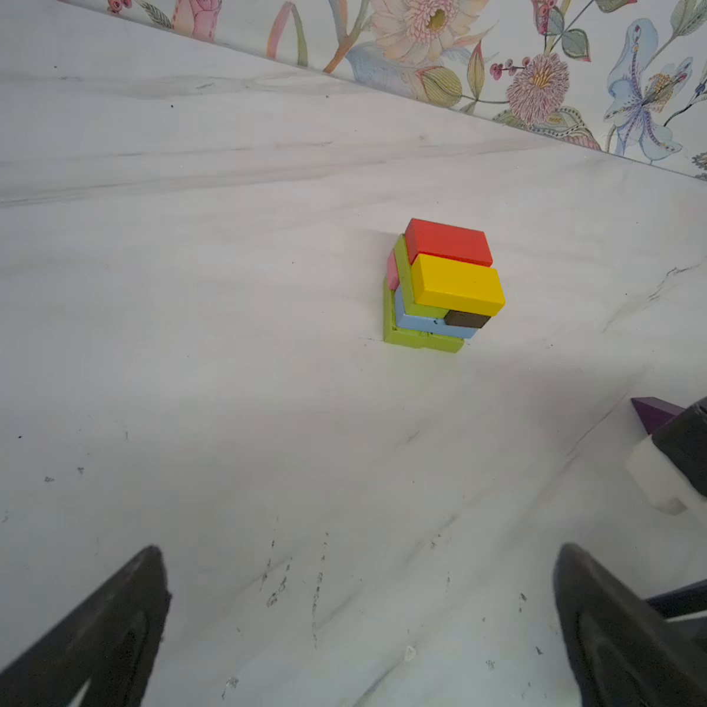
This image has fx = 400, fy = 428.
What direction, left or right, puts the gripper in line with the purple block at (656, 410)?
Right.
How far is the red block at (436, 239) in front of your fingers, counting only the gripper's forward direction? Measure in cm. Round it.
22 centimeters.
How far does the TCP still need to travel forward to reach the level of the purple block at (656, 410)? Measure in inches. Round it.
8 inches.
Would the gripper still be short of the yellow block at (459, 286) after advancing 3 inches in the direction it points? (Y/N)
Y.
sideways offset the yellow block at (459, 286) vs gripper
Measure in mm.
68 millimeters to the right.
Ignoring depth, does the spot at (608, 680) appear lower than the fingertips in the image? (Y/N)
Y.
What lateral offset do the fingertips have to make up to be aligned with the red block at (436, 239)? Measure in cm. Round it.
6 centimeters to the right.
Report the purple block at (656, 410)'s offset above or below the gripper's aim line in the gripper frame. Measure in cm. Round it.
10 centimeters down.
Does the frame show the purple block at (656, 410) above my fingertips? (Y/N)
Y.
